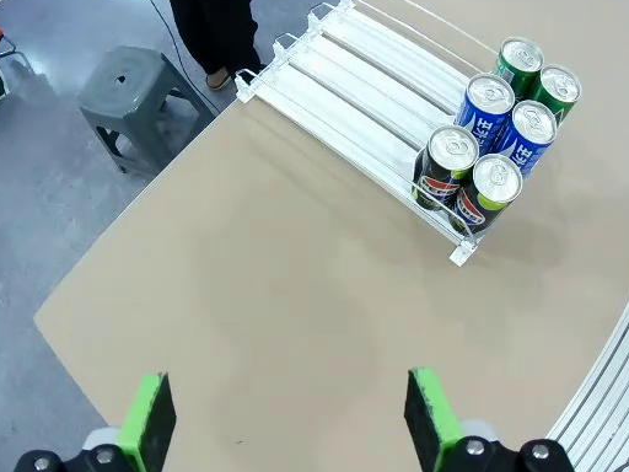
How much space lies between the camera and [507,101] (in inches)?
16.21

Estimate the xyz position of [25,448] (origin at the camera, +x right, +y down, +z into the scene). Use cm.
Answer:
(-108.0, 80.2, 127.1)

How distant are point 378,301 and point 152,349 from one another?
279 mm

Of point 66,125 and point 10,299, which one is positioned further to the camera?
point 66,125

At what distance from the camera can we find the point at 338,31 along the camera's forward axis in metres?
0.620

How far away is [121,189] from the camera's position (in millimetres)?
1575

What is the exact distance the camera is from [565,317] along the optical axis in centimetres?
47.9

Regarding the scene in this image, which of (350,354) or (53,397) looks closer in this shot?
(350,354)

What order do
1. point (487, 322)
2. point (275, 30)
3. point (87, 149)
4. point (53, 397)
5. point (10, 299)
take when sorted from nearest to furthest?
point (487, 322)
point (53, 397)
point (10, 299)
point (87, 149)
point (275, 30)

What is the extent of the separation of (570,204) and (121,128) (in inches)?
47.61

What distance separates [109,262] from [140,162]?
43.25 inches

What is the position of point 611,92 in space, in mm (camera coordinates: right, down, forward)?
(475, -227, 567)

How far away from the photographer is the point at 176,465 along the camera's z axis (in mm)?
458

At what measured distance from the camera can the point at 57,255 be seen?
4.945ft

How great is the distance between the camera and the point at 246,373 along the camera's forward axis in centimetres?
48.9

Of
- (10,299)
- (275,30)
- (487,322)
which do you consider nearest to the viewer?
(487,322)

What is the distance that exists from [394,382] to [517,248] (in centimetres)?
22.2

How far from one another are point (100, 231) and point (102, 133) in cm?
38.1

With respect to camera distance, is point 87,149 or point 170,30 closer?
point 87,149

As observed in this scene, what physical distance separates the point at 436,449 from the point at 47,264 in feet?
5.759

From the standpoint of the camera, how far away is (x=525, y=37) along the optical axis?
604mm

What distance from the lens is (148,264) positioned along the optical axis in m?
0.536

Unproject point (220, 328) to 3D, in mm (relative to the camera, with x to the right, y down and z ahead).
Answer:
(-110, 110, 506)
